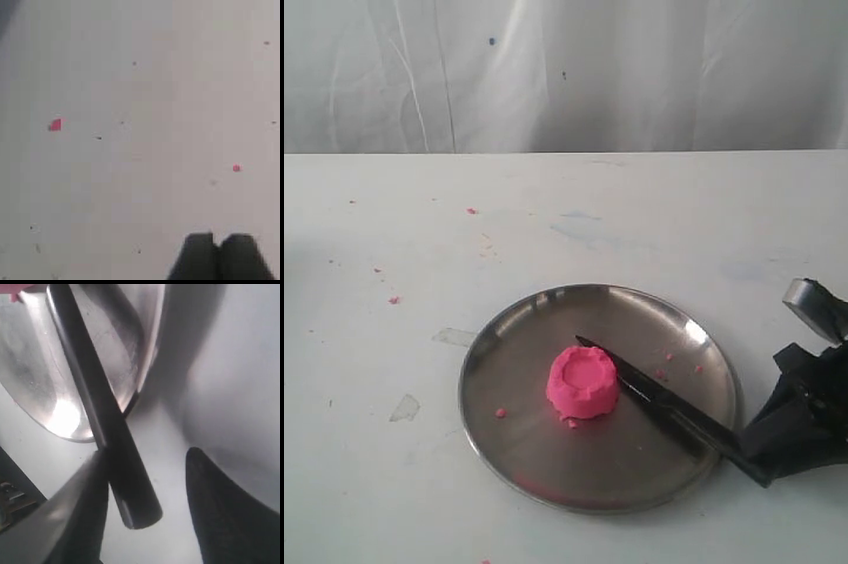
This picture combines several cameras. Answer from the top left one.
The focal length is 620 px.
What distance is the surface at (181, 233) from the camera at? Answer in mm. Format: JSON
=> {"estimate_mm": 277}
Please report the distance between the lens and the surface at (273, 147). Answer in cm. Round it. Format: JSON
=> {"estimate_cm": 31}
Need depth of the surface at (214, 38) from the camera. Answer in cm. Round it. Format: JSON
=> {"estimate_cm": 37}
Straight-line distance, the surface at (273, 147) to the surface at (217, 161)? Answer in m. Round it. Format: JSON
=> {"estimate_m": 0.03}
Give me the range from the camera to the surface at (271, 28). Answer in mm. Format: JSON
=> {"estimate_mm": 375}
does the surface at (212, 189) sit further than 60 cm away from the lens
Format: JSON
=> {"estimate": false}
